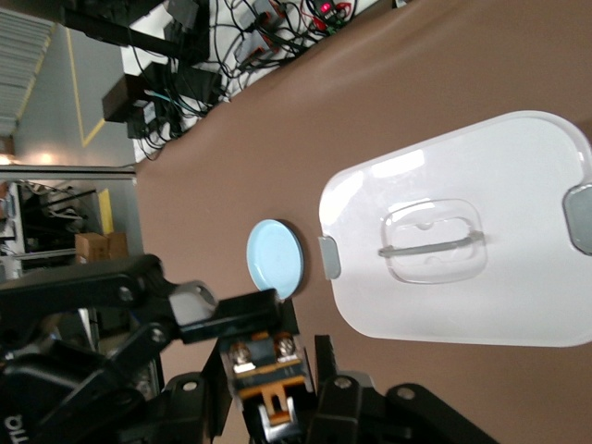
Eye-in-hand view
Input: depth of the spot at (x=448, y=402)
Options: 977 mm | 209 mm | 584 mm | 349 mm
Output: 584 mm
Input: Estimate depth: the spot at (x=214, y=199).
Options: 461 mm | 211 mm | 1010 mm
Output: 1010 mm
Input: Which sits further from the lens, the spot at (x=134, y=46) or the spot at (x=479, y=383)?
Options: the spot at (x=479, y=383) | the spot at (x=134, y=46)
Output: the spot at (x=134, y=46)
